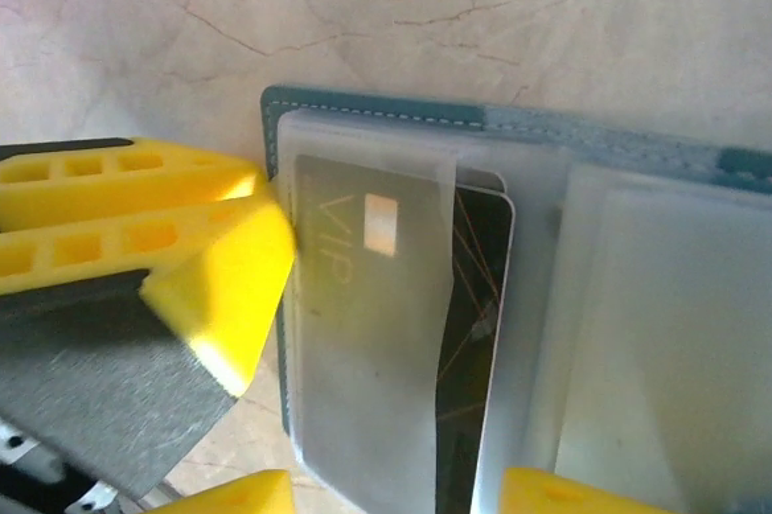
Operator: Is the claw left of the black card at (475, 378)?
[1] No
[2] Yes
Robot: 2
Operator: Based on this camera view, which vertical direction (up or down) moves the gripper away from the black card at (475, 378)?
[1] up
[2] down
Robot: 2
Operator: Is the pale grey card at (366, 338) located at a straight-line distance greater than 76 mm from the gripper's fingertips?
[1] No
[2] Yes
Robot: 1
